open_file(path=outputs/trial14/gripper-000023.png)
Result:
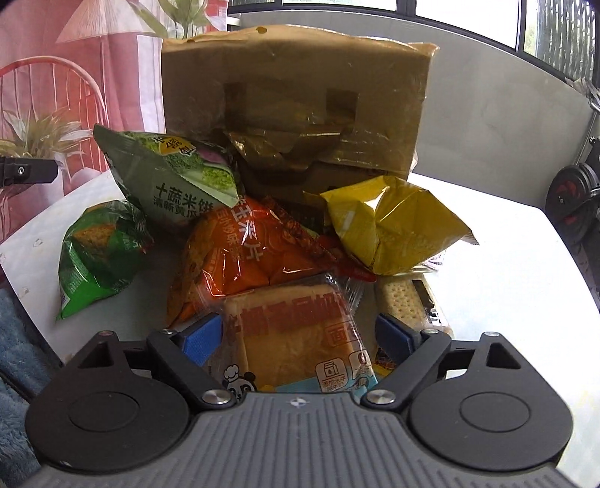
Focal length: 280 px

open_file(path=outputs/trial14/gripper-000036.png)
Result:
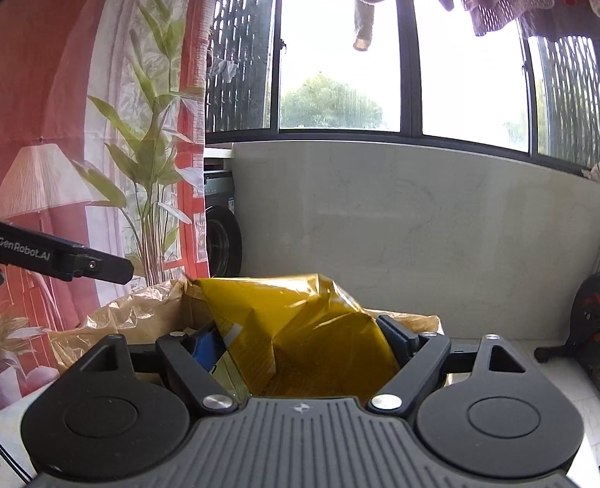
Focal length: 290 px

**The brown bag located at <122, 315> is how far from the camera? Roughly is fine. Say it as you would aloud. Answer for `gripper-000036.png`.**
nine inches

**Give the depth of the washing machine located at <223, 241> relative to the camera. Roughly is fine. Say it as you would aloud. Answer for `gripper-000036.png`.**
fifty-two inches

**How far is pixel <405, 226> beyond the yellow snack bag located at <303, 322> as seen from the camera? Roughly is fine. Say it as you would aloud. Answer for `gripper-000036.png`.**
forty-seven inches

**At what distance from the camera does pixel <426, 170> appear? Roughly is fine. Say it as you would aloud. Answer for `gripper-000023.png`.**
fifty-eight inches

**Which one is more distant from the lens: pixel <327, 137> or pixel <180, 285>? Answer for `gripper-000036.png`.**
pixel <327, 137>

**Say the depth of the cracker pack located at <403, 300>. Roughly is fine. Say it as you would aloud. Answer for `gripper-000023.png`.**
eight inches

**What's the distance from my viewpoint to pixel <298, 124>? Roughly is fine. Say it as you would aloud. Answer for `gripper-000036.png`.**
fifty-seven inches

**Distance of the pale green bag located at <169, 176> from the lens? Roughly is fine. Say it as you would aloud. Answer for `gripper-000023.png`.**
eight inches

